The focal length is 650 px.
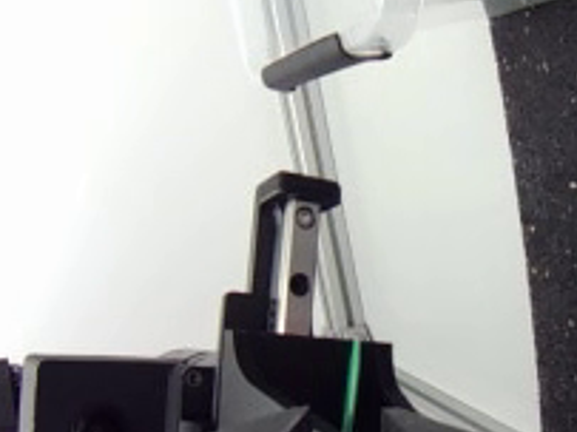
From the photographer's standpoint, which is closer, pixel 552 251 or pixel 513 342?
pixel 552 251

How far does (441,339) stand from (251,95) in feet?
1.226

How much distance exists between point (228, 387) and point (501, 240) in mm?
387

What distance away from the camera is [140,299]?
759mm

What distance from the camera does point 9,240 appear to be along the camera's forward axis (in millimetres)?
701

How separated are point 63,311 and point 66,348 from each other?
0.045m

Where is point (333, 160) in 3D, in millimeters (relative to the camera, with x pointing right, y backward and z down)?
(54, -779, -67)

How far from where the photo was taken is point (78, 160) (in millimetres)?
723

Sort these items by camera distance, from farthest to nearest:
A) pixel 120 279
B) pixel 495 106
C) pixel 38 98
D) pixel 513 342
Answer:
pixel 120 279, pixel 38 98, pixel 513 342, pixel 495 106

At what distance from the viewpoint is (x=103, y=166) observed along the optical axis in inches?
28.86

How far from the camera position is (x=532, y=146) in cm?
42.2

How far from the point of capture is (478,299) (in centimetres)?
55.1

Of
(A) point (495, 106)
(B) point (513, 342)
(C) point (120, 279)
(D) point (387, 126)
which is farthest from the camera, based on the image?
(C) point (120, 279)

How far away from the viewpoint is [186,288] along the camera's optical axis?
0.778m

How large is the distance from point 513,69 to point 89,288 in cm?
53.5

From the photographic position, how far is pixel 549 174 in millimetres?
413

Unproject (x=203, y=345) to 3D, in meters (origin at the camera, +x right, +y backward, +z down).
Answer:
(-0.107, -0.789, 0.159)

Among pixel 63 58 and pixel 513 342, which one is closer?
pixel 513 342

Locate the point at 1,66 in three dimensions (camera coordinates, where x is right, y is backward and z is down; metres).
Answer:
(-0.333, -0.682, -0.173)

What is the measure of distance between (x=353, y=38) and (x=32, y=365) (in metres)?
0.173

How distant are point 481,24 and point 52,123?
48.9 cm

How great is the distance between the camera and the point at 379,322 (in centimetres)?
76.5

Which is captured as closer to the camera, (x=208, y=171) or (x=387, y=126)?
(x=387, y=126)
